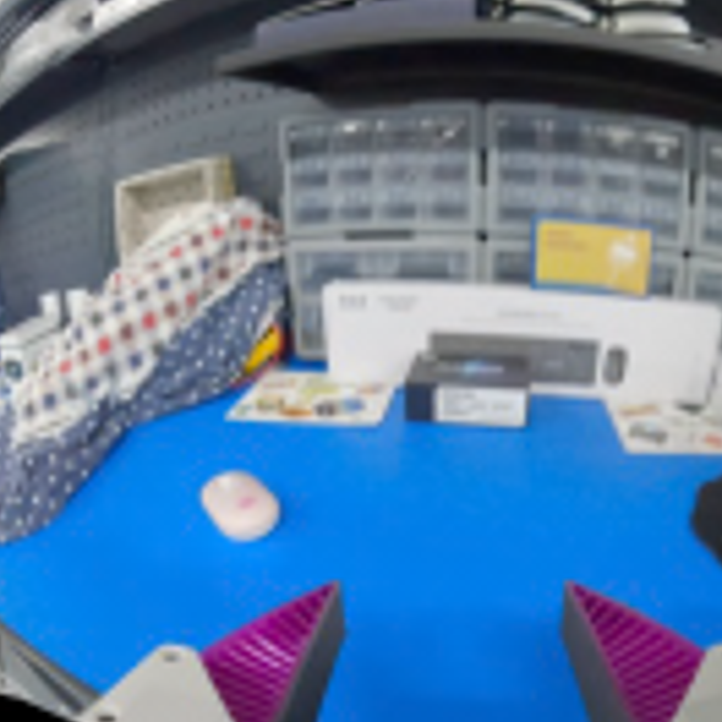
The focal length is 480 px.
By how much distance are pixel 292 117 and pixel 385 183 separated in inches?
6.84

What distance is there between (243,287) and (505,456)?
17.71 inches

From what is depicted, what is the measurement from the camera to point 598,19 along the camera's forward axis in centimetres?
44.0

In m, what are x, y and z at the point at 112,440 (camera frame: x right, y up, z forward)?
(-0.327, -0.093, 0.553)

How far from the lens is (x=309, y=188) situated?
2.197 ft

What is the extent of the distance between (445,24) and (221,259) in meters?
0.473

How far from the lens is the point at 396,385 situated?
2.169ft

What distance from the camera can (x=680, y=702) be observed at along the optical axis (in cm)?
6.1

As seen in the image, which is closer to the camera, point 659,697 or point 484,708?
point 659,697

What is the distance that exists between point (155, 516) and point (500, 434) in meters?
0.387

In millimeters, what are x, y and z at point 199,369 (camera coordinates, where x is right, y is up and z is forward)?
(-227, -8, 643)

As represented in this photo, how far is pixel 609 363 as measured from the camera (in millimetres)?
561

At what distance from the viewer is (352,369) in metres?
0.673

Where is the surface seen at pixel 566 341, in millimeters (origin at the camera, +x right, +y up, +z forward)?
(259, 28, 571)

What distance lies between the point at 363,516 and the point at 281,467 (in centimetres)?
12.5

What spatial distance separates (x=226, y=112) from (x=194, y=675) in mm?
948

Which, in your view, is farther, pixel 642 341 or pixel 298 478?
pixel 642 341

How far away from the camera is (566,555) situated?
33.8cm

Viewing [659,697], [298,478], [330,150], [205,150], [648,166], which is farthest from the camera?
[205,150]

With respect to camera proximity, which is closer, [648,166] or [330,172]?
[648,166]

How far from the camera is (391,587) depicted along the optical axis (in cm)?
33.2

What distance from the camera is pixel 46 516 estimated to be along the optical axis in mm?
414

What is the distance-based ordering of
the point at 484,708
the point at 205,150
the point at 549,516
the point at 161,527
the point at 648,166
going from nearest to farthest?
1. the point at 484,708
2. the point at 549,516
3. the point at 161,527
4. the point at 648,166
5. the point at 205,150
